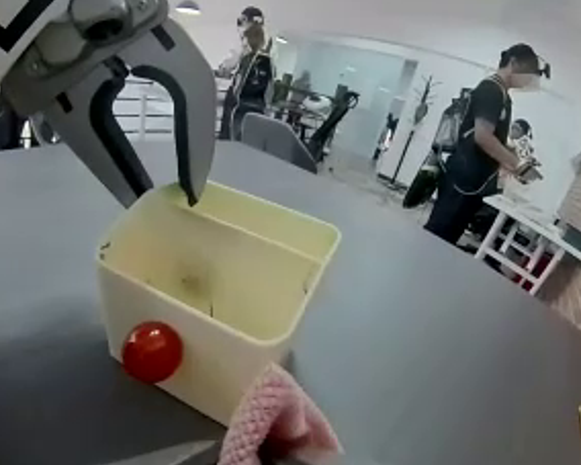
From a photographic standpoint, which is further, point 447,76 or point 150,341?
point 447,76

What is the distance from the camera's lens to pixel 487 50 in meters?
3.967

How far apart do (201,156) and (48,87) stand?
101 millimetres

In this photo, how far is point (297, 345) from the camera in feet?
0.807

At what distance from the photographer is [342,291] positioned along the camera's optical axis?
344mm

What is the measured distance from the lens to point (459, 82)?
4301 millimetres

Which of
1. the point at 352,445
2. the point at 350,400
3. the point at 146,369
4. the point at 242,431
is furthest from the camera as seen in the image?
the point at 350,400

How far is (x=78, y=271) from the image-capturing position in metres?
0.248

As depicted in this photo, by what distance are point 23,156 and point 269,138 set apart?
1.020 metres

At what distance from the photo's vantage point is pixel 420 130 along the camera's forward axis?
15.519ft

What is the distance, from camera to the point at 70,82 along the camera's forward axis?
0.471ft

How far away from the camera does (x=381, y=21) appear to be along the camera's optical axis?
459.8 centimetres

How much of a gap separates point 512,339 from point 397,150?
508.1cm

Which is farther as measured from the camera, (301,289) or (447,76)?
(447,76)

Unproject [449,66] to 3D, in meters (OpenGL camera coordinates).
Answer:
(2.401, 2.522, -4.334)

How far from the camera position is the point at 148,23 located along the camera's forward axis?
0.473 feet

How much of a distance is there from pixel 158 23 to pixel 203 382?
0.199 meters

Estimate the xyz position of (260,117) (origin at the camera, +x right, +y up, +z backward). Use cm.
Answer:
(-12.5, 52.1, -138.4)

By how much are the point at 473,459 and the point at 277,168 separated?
72.0 cm

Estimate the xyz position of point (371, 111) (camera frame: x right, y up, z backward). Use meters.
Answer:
(1.346, 2.000, -5.073)

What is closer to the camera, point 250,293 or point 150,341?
point 150,341

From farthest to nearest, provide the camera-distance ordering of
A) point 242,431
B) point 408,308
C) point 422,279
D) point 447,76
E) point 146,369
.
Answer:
point 447,76 > point 422,279 > point 408,308 > point 146,369 > point 242,431

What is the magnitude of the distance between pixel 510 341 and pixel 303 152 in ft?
3.666
